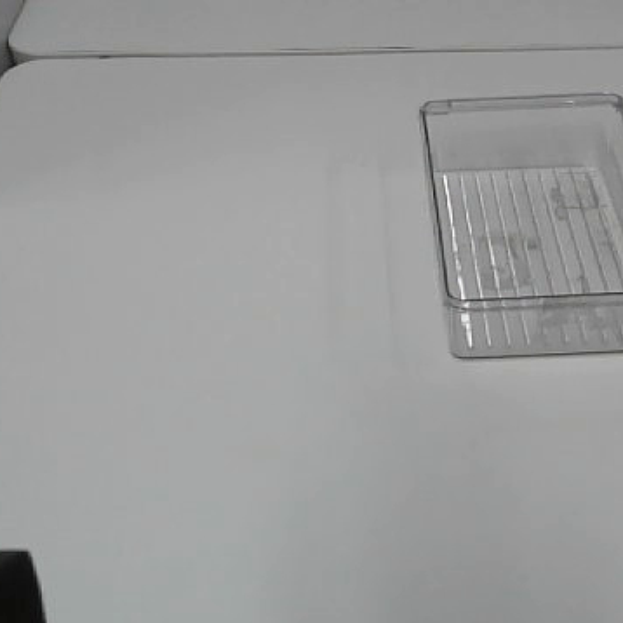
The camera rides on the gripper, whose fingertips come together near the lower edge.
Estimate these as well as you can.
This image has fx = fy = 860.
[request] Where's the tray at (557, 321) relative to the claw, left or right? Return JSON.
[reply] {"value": "right"}
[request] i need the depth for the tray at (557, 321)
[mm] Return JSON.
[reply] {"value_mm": 465}
